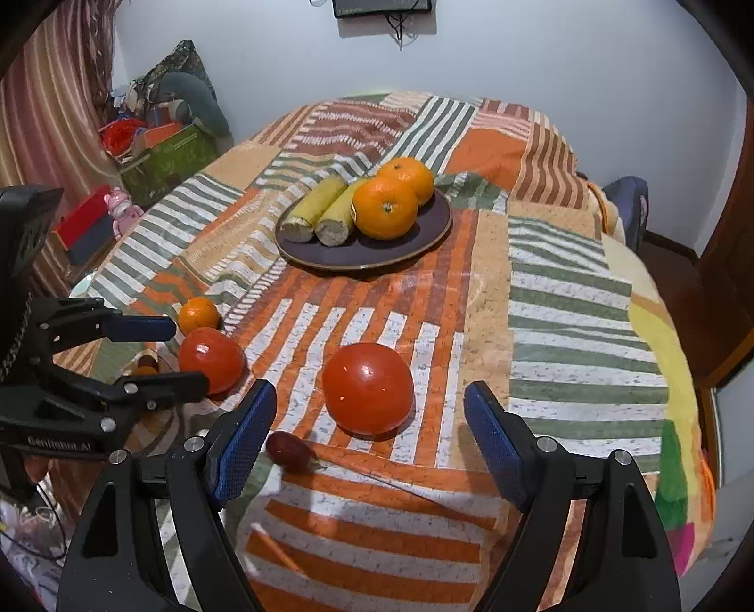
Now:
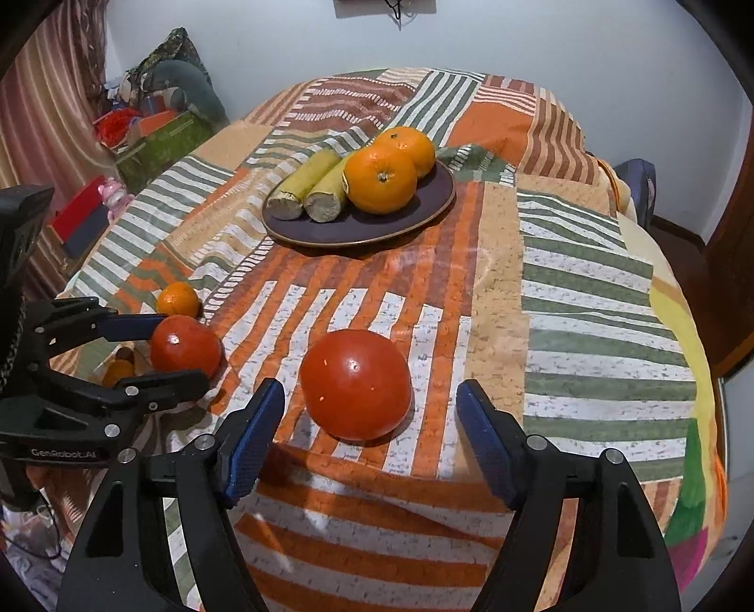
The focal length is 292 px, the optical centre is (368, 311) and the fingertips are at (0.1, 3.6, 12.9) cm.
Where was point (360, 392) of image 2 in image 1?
[373, 395]
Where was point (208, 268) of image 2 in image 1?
[227, 285]
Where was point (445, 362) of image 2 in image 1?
[441, 371]
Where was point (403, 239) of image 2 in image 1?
[404, 264]
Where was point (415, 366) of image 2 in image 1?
[416, 374]
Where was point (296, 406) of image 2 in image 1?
[314, 409]
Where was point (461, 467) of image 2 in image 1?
[456, 457]
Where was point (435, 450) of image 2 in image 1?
[433, 443]
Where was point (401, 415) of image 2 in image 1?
[404, 415]
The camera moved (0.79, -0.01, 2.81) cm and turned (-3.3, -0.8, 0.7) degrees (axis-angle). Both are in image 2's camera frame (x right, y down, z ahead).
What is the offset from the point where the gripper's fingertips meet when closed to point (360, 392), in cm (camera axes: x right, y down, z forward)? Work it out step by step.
Match in image 1: (373, 395)
Lens distortion: small
Corrected for the turn = (373, 395) rotated by (3.3, 0.8, -0.7) degrees = (378, 377)
Disparity in x = 378 - 360 = 18 px
Pixels from centre = 378 - 368 = 10 px
Depth = (focal length * move right - pixels from centre * move ahead) / disparity = (292 * 0.79 - 10 * 2.81) / 18 = (230.68 - 28.1) / 18 = 202.58 / 18 = 11.3 cm
Right of the camera = (x - centre x) * depth / focal length = (360 - 368) * 11.3 / 292 = -0.3 cm
Down from the camera = (y - centre y) * depth / focal length = (392 - 311) * 11.3 / 292 = 3.1 cm
Offset = (right, down, depth) - fingertips = (-0.3, 3.1, 11.3) - (0.1, 3.6, 12.9) = (-0.4, -0.5, -1.6) cm
Would closing now pinch that exact spot? yes
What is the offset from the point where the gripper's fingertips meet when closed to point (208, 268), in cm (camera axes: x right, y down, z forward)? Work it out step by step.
Match in image 1: (227, 285)
Lens distortion: too large to triangulate
Depth ≈ 22.2 cm
Right of the camera ≈ -13.7 cm
Down from the camera ≈ -3.7 cm
Offset = (right, down, depth) - fingertips = (-13.7, -3.7, 22.2) - (0.1, 3.6, 12.9) = (-13.8, -7.3, 9.3) cm
Would closing now pinch that exact spot? no
